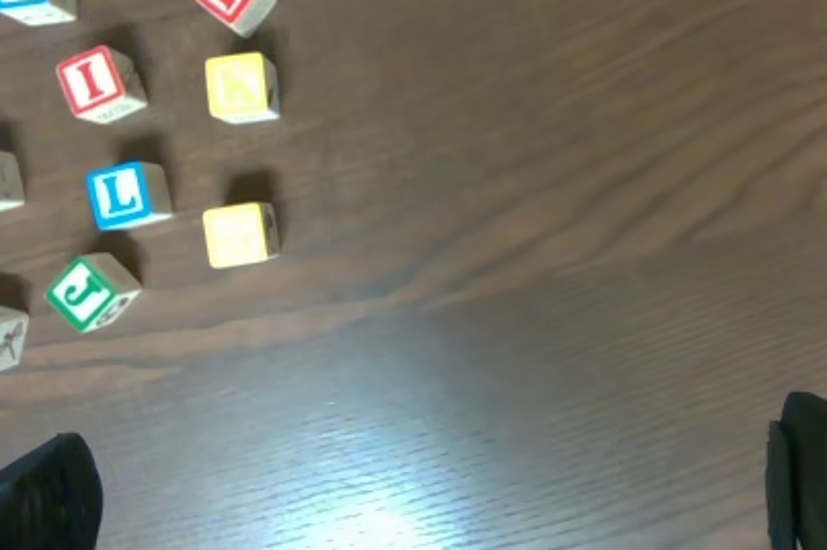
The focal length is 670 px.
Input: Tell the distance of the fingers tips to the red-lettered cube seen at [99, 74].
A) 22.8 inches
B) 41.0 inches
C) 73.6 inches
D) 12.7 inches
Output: D)
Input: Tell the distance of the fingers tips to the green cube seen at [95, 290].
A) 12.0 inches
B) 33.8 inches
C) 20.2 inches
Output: A)
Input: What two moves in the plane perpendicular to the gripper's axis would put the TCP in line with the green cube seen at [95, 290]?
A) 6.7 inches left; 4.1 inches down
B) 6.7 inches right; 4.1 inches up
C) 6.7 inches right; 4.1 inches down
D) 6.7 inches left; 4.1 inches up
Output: A)
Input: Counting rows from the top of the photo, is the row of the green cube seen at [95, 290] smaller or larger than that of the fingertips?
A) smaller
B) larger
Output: A)
